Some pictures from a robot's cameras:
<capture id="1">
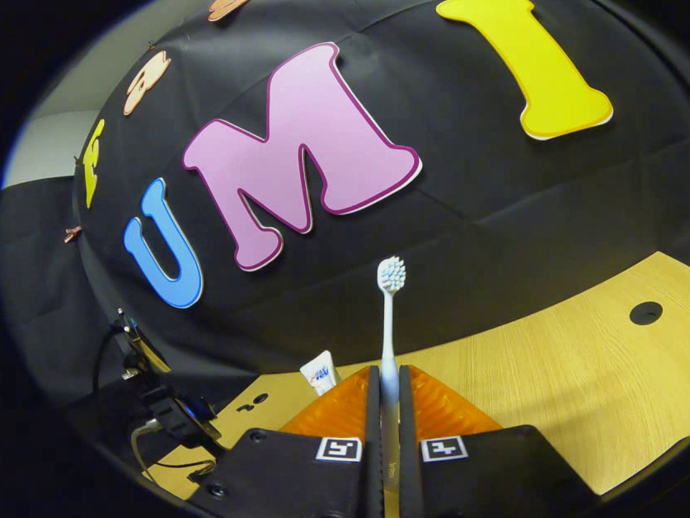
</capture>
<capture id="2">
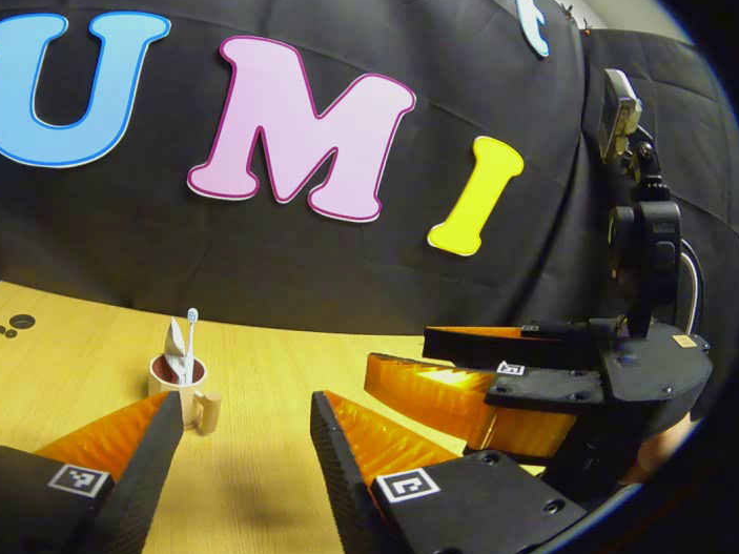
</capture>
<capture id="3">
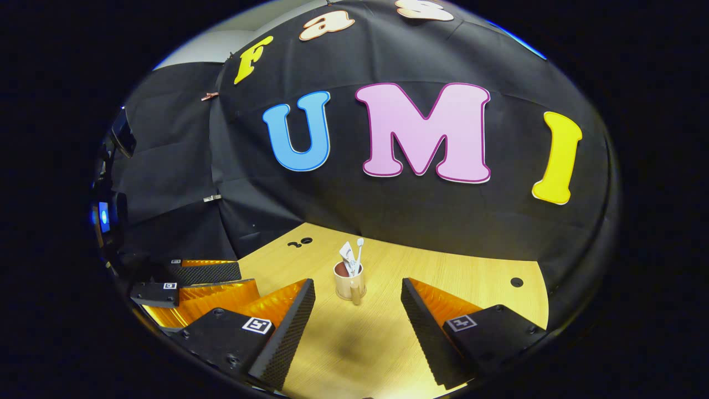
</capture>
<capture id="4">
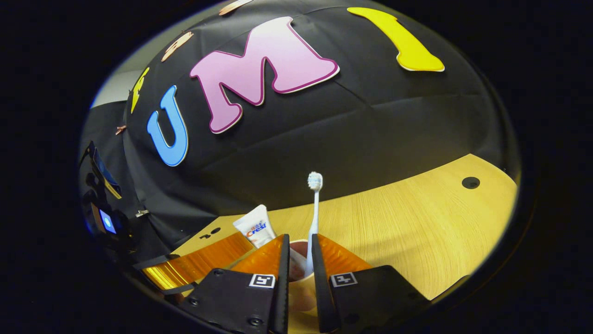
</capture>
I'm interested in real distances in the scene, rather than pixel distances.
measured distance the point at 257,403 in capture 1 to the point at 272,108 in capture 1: 75.5 cm
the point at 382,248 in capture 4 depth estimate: 17.4 cm
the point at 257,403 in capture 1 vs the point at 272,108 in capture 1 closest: the point at 272,108 in capture 1
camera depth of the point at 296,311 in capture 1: 49.9 cm
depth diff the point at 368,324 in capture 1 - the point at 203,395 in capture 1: -30.0 cm
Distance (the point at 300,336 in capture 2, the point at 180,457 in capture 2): 45.0 cm
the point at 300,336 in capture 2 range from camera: 75.7 cm
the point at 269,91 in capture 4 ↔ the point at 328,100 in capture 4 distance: 12.8 cm
